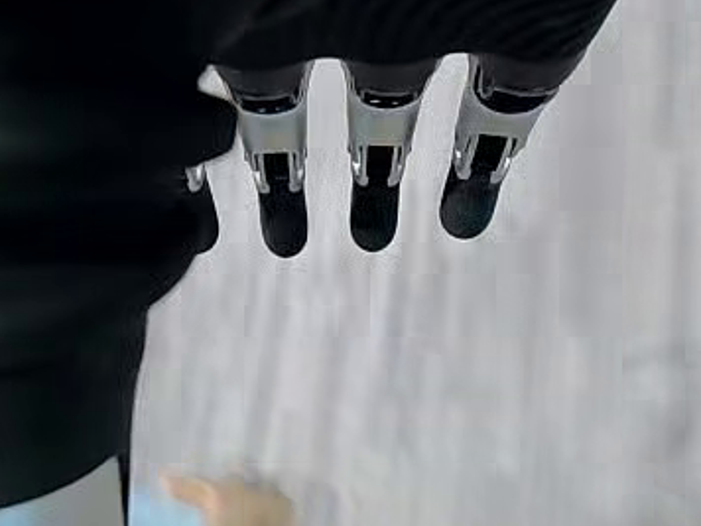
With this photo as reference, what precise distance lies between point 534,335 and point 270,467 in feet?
2.08

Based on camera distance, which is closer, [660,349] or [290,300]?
[660,349]

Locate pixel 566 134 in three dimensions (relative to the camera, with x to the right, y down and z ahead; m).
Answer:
(0.263, -0.154, 0.790)

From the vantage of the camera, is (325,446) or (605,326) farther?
(325,446)

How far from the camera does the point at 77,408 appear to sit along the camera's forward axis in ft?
0.20

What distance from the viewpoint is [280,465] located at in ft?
3.71

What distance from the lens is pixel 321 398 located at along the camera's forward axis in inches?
42.22

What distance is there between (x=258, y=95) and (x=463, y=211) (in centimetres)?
6.3

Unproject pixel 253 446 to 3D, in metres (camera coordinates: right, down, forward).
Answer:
(-0.199, 0.373, 1.227)

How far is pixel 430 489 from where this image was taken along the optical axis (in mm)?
815

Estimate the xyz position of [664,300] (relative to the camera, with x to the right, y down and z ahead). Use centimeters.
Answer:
(31.6, 3.9, 63.3)

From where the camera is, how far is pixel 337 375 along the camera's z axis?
105.5 centimetres

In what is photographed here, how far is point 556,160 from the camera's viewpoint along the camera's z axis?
792 millimetres

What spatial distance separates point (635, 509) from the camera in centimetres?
59.2

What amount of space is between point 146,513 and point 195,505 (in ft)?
0.28

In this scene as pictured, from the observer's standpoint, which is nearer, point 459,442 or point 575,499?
point 575,499

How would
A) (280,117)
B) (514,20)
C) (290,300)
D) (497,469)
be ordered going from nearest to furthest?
1. (514,20)
2. (280,117)
3. (497,469)
4. (290,300)

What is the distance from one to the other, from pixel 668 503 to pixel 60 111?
2.150 ft

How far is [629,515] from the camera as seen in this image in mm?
596

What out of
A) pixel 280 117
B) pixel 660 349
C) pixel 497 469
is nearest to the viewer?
pixel 280 117

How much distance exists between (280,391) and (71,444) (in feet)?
3.81

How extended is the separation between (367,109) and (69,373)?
104 mm

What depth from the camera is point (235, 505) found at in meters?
1.05
